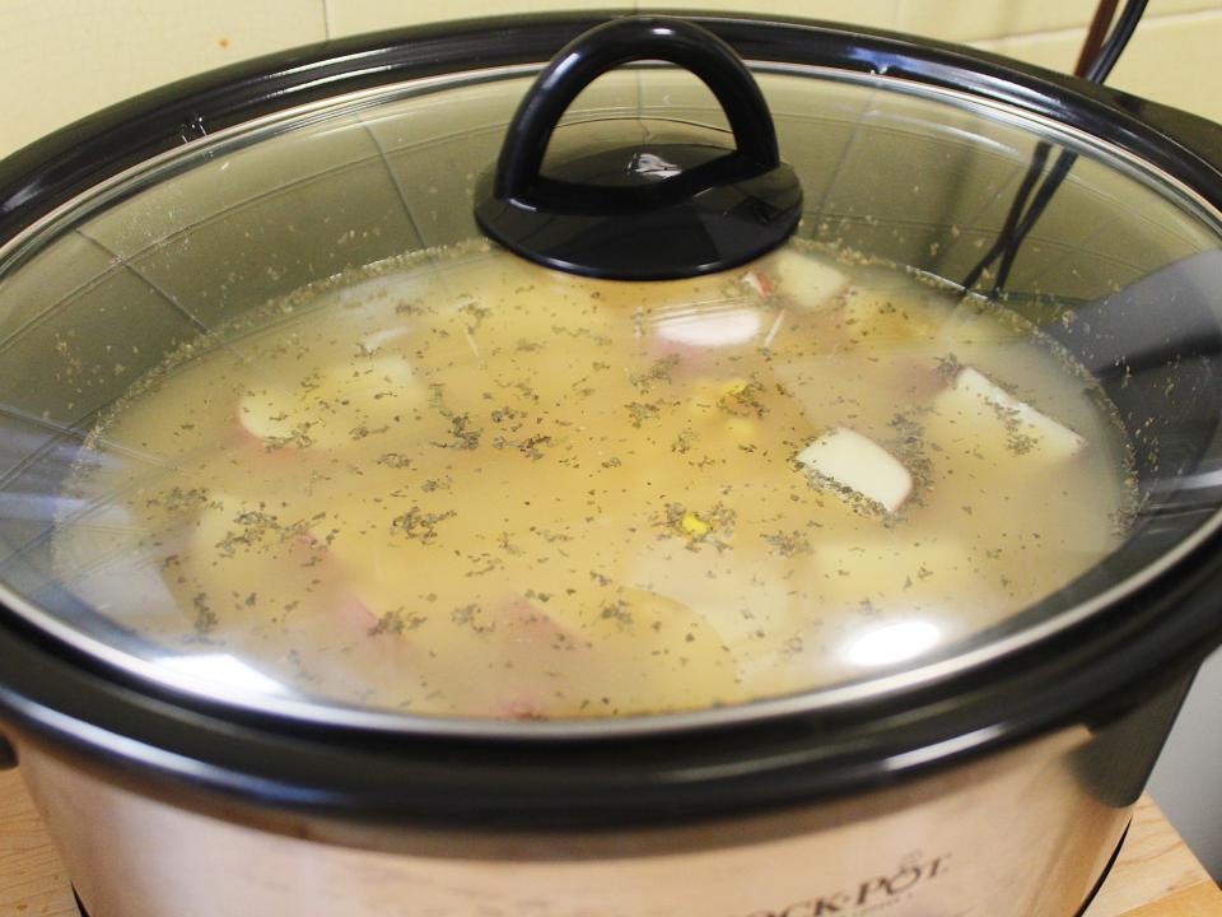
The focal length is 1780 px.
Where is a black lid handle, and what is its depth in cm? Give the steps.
Location: (643, 177)
Endpoints: (477, 185), (786, 164)
Apparent size = √((786 - 477)² + (185 - 164)²) = 310 px
Actual size ≈ 7.4 cm
Depth = focal length × actual size / apparent size = 1780 × 7.4 / 310 = 42.5 cm
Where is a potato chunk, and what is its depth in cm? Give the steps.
Location: (858, 468)
Endpoints: (810, 445), (912, 492)
Apparent size = √((912 - 810)² + (492 - 445)²) = 112 px
Actual size ≈ 2.3 cm
Depth = focal length × actual size / apparent size = 1780 × 2.3 / 112 = 36.6 cm
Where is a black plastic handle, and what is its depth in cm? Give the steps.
Location: (616, 55)
Endpoints: (514, 113), (749, 73)
Apparent size = √((749 - 514)² + (113 - 73)²) = 238 px
Actual size ≈ 5.5 cm
Depth = focal length × actual size / apparent size = 1780 × 5.5 / 238 = 41.1 cm
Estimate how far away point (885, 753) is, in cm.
29.7
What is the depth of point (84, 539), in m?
0.353
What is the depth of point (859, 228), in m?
0.449
